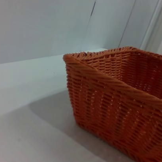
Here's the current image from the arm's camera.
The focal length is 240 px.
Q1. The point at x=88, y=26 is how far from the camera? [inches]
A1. roughly 31.7 inches

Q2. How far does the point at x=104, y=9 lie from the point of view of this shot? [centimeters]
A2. roughly 84.6 centimeters

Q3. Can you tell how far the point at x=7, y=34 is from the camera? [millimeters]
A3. roughly 520 millimeters

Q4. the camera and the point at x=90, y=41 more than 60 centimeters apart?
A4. yes

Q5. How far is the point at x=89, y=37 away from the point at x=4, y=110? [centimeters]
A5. roughly 51.3 centimeters

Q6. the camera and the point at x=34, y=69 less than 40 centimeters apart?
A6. no

